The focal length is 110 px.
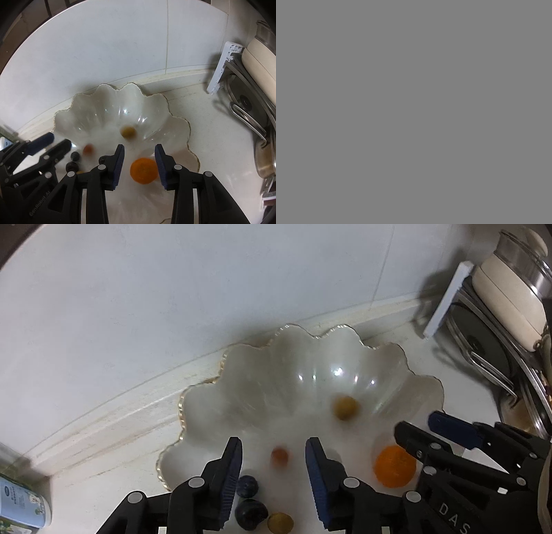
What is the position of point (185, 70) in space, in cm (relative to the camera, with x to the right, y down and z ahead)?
(12.2, -12.7, 24.2)

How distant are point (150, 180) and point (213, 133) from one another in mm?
176

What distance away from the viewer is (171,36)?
0.158 metres

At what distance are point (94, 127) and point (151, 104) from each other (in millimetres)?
136

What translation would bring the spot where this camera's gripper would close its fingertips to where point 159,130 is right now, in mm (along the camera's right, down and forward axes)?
(33, -16, 53)

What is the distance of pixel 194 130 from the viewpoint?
21.4 cm

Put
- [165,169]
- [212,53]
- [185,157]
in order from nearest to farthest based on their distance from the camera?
[165,169]
[185,157]
[212,53]

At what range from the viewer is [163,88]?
26.2cm

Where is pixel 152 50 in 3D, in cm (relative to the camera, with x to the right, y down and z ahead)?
(2.6, -13.6, 18.0)

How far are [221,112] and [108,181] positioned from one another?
0.988ft

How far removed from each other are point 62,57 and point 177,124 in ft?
0.760

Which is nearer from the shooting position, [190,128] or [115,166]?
[115,166]

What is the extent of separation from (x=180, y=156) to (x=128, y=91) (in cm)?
14.6

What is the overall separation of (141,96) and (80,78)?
134 mm

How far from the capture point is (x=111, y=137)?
215 millimetres

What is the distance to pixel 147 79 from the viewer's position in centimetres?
23.6

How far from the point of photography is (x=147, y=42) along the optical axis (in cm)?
16.3

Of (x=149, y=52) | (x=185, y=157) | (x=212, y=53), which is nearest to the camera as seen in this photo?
(x=185, y=157)

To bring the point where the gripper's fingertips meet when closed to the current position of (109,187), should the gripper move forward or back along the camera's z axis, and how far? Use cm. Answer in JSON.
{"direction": "back", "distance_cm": 6.6}

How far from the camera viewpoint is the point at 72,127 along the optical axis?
0.206 meters

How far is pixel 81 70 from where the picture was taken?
17.2 cm

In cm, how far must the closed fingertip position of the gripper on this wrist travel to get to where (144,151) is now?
6.7

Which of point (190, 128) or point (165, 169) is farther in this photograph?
point (190, 128)

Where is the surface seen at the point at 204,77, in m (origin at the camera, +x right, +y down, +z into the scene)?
(0.195, -0.124, 0.261)

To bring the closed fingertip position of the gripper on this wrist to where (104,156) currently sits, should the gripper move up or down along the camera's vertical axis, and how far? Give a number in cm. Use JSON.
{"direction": "down", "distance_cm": 3.2}

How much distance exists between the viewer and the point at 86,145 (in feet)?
0.688
